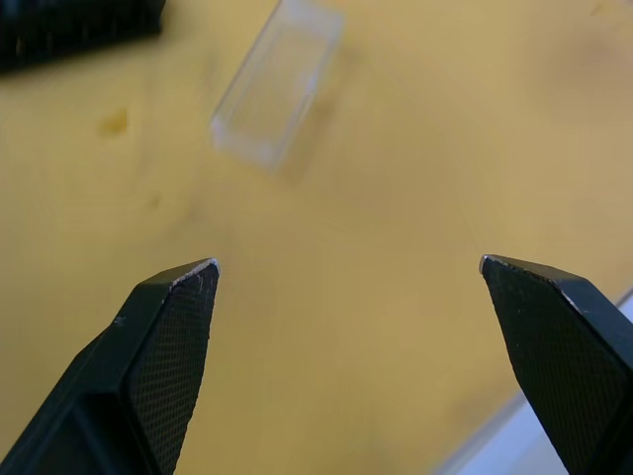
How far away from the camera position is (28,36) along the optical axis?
0.19m

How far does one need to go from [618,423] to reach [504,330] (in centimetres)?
3.6

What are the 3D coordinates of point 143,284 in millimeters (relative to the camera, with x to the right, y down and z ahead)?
(-34, 10, 76)

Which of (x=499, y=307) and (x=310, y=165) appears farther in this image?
(x=310, y=165)

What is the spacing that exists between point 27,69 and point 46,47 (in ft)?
0.05

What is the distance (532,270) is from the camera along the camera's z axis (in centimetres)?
8.3

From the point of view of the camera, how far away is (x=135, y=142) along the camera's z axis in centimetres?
19.5

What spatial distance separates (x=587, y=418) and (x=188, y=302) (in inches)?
3.02

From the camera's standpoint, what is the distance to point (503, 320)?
9.4cm

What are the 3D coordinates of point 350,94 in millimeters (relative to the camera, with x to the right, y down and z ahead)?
(20, -78, 217)

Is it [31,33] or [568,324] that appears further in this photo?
[31,33]

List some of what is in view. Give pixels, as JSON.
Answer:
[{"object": "cover", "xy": [278, 95]}]

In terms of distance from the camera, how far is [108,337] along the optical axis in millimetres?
63

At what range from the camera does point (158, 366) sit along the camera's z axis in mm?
66

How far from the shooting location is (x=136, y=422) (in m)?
0.06

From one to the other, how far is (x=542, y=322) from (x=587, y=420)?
18 mm

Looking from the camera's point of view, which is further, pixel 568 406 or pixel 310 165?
pixel 310 165

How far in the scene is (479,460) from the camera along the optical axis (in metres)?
0.16
